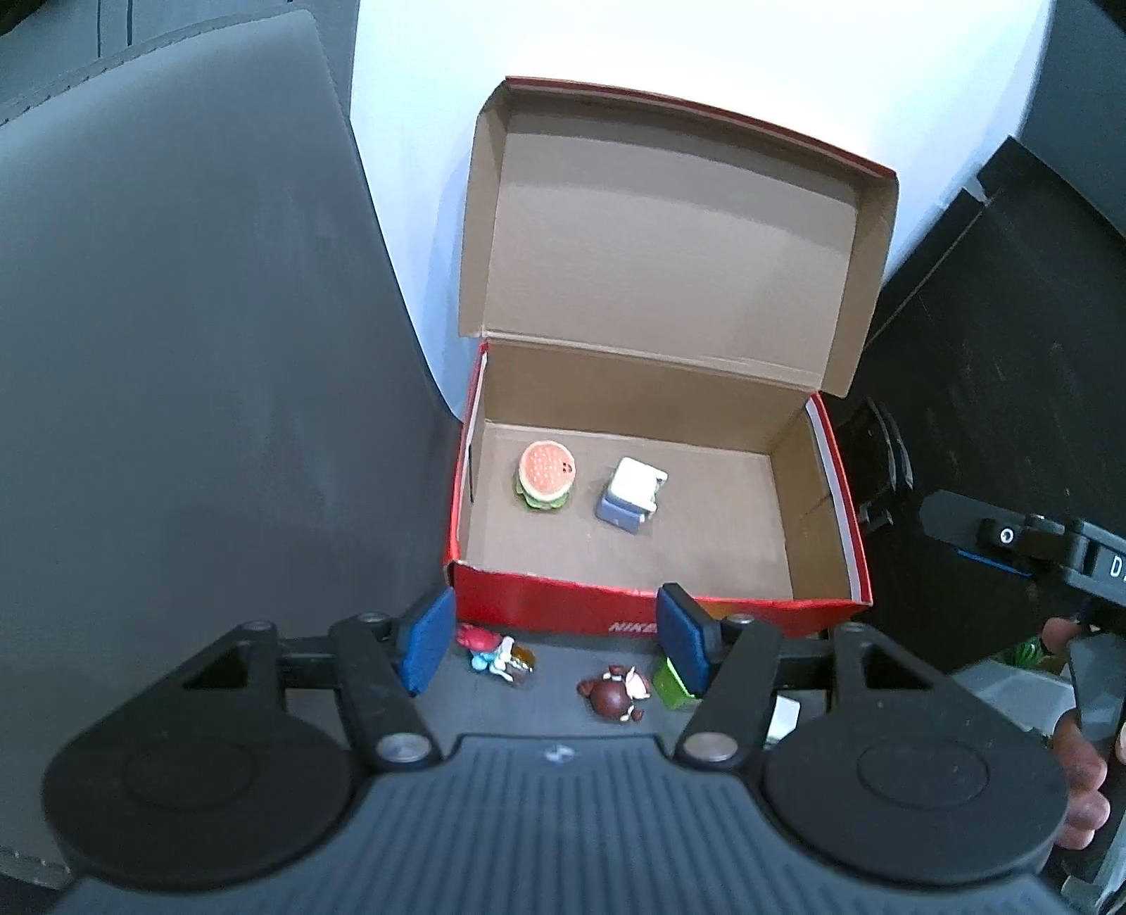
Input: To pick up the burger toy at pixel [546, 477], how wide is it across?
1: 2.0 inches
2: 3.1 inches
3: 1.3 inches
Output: 1: 2.0 inches
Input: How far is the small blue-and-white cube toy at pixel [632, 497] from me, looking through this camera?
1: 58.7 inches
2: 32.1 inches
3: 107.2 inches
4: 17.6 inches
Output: 4: 17.6 inches
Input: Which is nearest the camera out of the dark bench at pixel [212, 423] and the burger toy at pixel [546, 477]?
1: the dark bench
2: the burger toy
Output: 1: the dark bench
